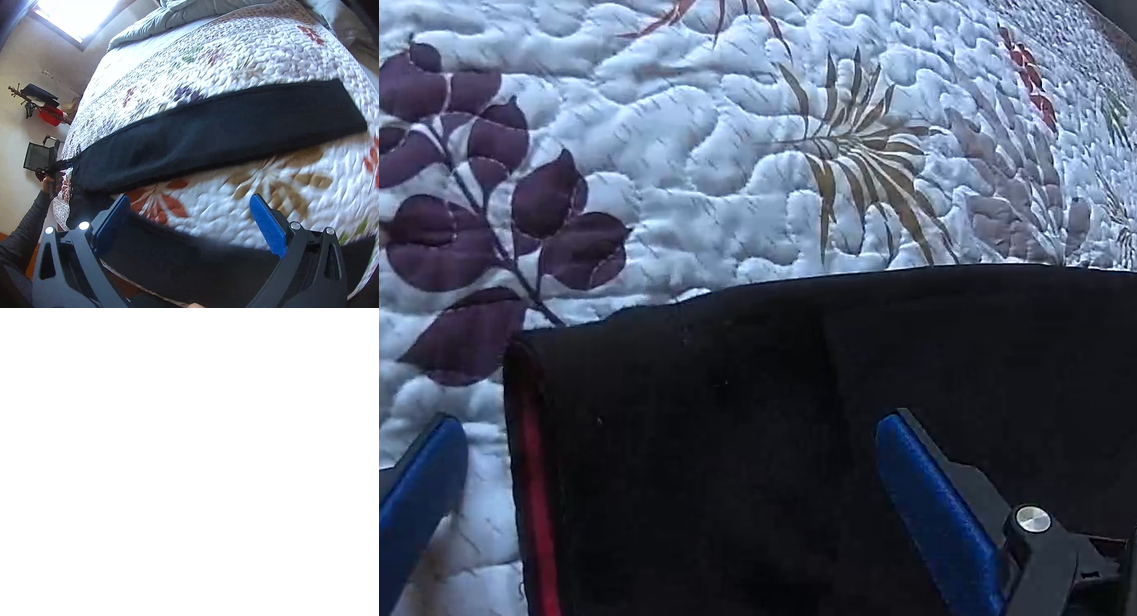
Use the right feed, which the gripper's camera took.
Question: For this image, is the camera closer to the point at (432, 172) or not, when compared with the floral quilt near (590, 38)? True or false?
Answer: True

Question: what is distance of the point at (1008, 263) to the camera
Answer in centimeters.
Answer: 21.0 centimeters

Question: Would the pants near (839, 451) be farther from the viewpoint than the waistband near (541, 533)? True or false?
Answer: True

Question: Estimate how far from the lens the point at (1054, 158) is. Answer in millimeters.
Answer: 296 millimeters

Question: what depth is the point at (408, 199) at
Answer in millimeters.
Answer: 94 millimeters

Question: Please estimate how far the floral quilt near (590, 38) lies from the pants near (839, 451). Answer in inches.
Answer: 5.7 inches

